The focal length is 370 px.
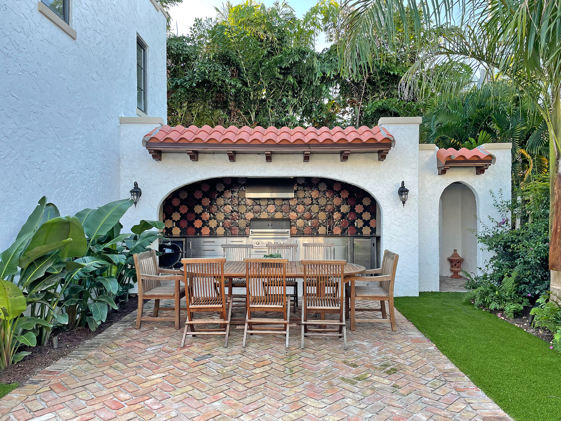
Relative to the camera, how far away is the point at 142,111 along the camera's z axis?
9023 millimetres

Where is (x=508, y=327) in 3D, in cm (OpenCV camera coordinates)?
(334, 172, 541)

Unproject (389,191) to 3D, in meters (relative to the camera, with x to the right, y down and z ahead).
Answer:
(2.18, -0.38, 7.41)

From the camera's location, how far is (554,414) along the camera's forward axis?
3.06 metres

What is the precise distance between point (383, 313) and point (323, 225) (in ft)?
13.5

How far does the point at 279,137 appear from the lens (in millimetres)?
6996

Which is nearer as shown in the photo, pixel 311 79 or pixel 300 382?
pixel 300 382

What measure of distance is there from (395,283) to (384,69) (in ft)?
34.5

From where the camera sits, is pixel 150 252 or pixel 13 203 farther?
pixel 150 252

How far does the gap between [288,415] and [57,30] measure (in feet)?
19.2

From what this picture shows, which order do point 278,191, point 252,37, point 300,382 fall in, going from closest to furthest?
point 300,382
point 278,191
point 252,37

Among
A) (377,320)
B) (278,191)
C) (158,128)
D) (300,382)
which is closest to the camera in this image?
(300,382)

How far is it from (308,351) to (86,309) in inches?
120

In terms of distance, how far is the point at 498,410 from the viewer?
309cm

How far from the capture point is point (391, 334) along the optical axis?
502cm

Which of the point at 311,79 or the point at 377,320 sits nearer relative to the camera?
the point at 377,320

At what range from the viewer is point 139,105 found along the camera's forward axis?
907cm

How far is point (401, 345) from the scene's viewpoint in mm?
4605

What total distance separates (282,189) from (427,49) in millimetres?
4749

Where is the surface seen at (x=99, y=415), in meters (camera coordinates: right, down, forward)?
(-1.46, 1.66, 3.00)

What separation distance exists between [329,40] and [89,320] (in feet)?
16.8

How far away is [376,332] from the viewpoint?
5.14m

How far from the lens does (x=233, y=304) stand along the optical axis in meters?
6.20
